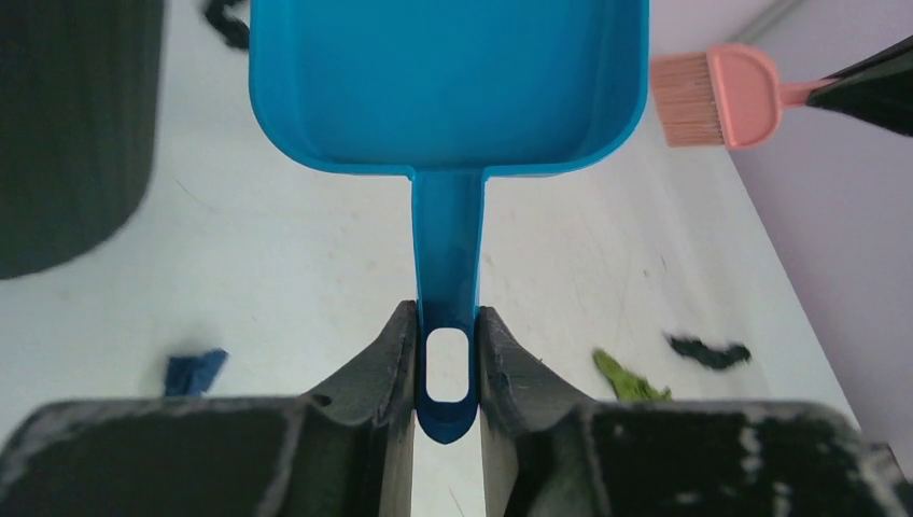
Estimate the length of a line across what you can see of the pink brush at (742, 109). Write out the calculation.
Physical size ≈ 9.8 cm
Edges: (742, 45), (742, 148)
Apparent size = 148 − 45 = 103 px
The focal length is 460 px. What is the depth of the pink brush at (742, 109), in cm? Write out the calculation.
Distance = focal length × physical size / apparent size = 460 × 9.8 / 103 = 43.8 cm
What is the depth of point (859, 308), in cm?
72.1
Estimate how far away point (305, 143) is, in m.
0.14
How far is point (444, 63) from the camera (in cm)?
14.0
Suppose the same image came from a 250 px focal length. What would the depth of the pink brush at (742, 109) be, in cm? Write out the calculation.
Distance = focal length × physical size / apparent size = 250 × 9.8 / 103 = 23.8 cm
